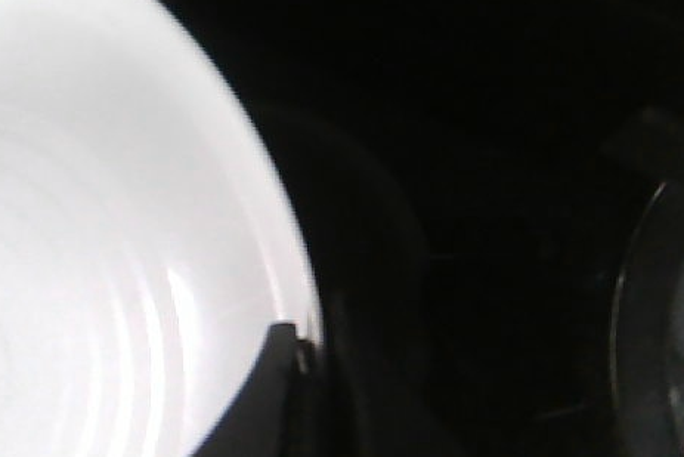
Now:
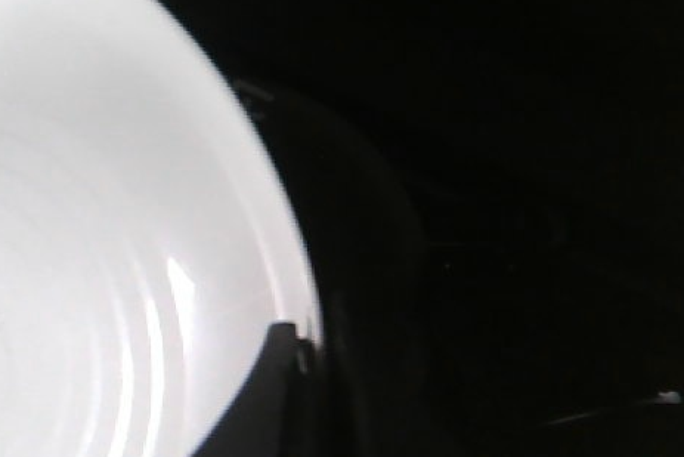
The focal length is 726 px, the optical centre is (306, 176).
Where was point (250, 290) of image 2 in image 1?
moved
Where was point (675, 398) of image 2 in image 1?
out of view
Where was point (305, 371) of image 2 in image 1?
on the gripper
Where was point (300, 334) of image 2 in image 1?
on the gripper
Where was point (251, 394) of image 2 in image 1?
on the gripper
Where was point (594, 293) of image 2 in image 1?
out of view
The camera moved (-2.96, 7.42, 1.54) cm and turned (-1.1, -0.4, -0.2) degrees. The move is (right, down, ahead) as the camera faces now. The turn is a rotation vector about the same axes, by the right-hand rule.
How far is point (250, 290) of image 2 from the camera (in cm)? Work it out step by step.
Match in image 1: it moved, so can't triangulate
Estimated depth ≈ 13.1 cm
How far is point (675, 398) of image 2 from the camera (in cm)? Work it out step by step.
Match in image 1: out of view, so can't triangulate
Estimated depth ≈ 17.9 cm
